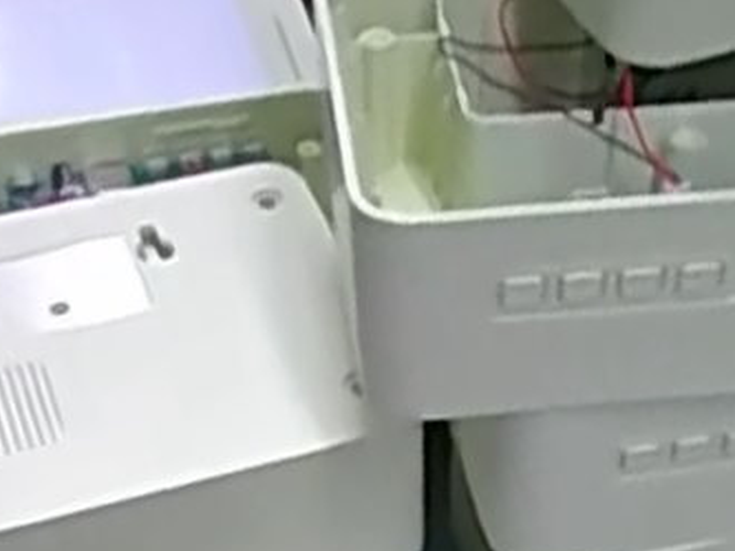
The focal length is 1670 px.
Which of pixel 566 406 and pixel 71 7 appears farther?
pixel 71 7

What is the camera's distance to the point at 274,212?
0.425 metres

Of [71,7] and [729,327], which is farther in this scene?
[71,7]

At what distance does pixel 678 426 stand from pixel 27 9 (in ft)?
1.225

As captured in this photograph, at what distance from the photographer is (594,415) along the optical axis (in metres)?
0.329

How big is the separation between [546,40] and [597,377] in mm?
88

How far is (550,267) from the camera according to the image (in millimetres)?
300

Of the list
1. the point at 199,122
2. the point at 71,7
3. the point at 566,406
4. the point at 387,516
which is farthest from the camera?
the point at 71,7

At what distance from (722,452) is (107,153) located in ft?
0.908

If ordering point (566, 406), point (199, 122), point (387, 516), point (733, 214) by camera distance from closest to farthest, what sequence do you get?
point (733, 214)
point (566, 406)
point (387, 516)
point (199, 122)

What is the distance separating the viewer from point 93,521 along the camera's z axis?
1.138 ft

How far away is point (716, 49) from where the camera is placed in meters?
0.339

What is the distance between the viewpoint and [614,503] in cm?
34.7

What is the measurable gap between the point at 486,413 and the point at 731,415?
0.051 m

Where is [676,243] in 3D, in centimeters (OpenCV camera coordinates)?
(5.6, -0.6, 29.9)

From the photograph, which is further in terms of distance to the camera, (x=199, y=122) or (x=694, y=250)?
(x=199, y=122)

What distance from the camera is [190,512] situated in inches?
14.02

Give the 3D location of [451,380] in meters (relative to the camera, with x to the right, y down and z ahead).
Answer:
(0.016, 0.020, 0.321)

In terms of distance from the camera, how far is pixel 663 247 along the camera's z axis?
0.300 meters

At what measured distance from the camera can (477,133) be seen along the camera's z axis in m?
0.338

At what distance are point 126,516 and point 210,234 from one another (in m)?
0.094

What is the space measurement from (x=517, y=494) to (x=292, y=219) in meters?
0.116

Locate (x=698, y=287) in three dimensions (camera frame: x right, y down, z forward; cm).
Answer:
(6.1, 0.2, 30.7)
